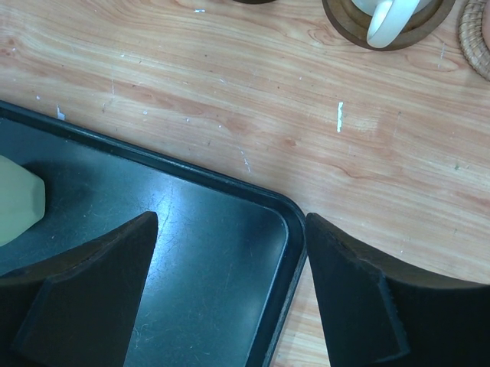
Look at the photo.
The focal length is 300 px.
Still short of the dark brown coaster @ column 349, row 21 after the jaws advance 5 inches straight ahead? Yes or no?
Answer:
Yes
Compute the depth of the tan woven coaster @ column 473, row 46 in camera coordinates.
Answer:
About 9.6 inches
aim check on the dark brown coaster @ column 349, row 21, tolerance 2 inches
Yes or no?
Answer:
No
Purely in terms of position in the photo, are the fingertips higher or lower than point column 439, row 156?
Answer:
Lower
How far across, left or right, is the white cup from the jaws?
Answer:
3.9 inches right
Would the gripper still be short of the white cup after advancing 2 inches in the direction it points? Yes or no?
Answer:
Yes
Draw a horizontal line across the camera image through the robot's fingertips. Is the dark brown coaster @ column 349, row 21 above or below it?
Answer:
Above
